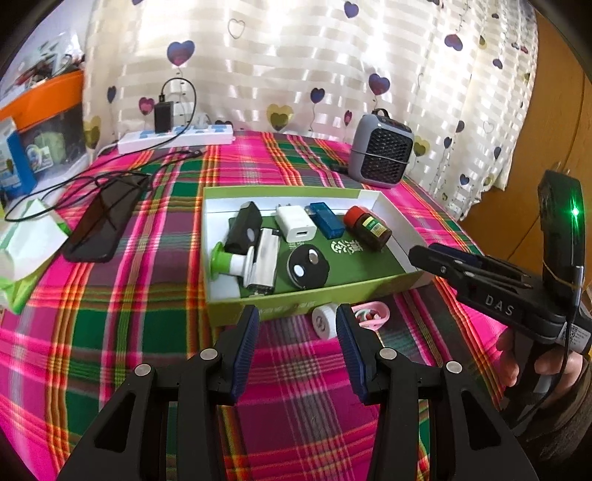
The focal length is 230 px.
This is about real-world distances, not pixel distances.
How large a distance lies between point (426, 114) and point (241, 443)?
0.839 m

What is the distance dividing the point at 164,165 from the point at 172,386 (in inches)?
14.24

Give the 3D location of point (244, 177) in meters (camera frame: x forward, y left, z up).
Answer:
(0.322, 0.076, 0.110)

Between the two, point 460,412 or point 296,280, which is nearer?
point 460,412

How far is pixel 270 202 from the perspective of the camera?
264 millimetres

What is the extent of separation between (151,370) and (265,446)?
96 millimetres

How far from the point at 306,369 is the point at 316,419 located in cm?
3.9

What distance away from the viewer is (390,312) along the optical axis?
203 mm

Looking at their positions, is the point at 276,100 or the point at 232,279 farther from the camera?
the point at 276,100

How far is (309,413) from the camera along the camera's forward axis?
0.127 m

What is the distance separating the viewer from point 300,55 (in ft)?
1.253

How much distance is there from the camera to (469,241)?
354 millimetres

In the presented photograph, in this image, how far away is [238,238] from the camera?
0.618 feet

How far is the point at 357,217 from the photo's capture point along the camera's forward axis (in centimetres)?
25.8

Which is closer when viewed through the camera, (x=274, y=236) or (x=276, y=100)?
(x=274, y=236)

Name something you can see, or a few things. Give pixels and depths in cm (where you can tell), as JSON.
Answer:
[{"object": "red-capped jar", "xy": [366, 228], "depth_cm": 24.8}, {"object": "blue stick", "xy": [326, 219], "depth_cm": 25.9}, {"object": "green box", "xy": [262, 306]}, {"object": "plaid-covered table", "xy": [148, 296], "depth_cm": 16.1}, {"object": "green-and-white spool", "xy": [233, 263], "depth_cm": 17.4}, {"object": "black block", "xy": [242, 228], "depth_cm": 19.8}]

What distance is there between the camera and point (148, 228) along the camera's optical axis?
215 mm

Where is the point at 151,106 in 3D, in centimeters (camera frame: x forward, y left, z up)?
(37.9, 34.3, 34.4)
